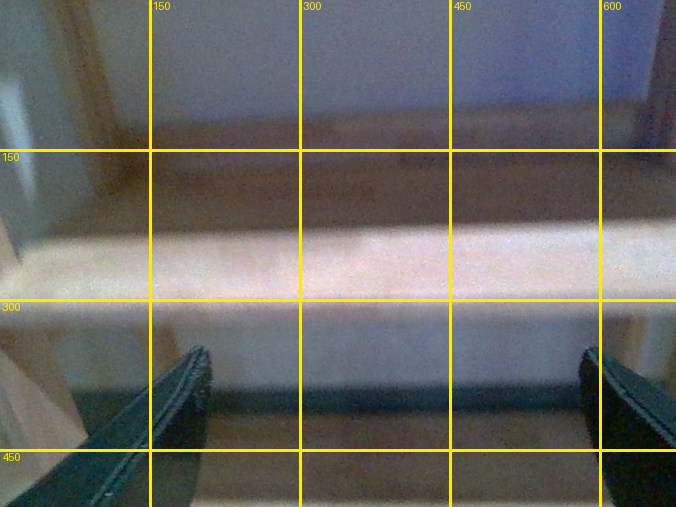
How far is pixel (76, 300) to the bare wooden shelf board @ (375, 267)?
Best guess: 20.6 centimeters.

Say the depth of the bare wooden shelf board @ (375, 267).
The depth is 39.6 centimeters.

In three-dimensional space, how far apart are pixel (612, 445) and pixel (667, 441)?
They're about 1.5 centimeters apart.

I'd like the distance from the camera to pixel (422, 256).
40.5 centimeters, roughly.

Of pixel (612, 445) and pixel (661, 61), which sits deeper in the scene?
Pixel (661, 61) lies farther out.

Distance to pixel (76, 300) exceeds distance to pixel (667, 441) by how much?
It's 29.6 centimeters farther away.

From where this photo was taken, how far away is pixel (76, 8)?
Roughly 54.3 centimeters from the viewpoint.

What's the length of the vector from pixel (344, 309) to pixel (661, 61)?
approx 41.7 centimeters

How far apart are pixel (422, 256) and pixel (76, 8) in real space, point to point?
About 43.0 centimeters.

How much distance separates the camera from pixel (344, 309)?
About 36.1 centimeters from the camera.

